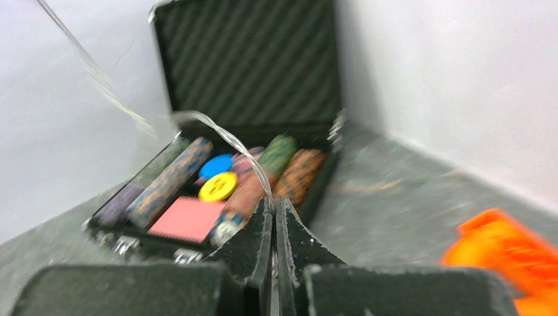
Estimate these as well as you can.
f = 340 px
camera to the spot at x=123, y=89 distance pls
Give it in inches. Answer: 23.4
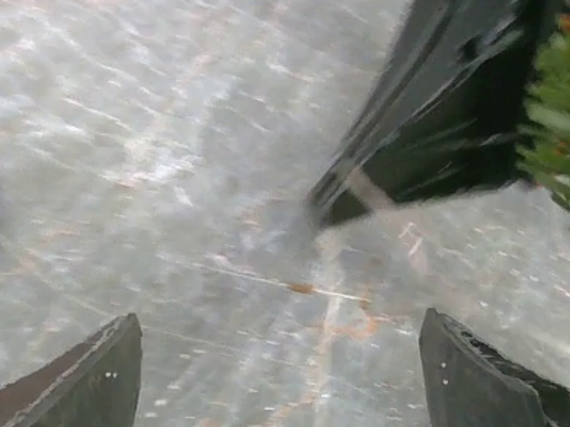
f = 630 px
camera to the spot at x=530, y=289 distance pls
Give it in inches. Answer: 13.7
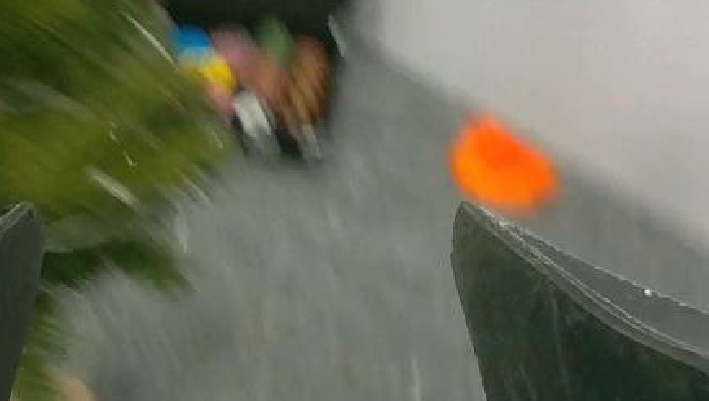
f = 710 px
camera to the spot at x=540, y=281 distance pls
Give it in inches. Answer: 4.4
